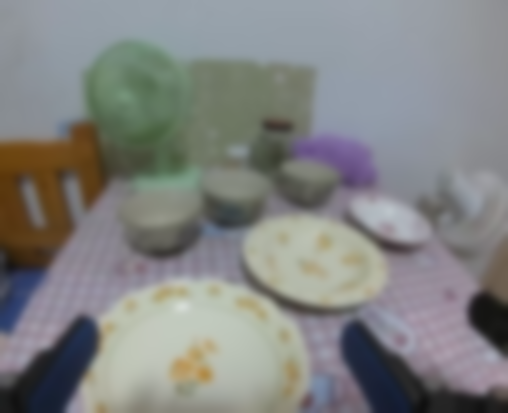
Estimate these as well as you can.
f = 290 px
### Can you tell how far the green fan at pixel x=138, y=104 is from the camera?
18.0 inches

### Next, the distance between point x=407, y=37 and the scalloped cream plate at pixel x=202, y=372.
35.7 inches

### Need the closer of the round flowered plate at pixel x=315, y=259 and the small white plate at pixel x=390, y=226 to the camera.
the round flowered plate

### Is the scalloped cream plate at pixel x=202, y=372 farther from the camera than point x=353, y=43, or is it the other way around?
point x=353, y=43

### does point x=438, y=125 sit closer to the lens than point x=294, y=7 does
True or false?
false

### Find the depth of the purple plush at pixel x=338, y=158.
27.0 inches

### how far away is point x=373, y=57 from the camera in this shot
26.3 inches

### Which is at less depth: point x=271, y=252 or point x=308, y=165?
point x=271, y=252

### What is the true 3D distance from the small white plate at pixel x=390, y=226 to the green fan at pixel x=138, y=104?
20.5 inches

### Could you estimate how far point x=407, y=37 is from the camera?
25.3 inches

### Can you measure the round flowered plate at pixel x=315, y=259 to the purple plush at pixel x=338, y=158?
13.8 inches

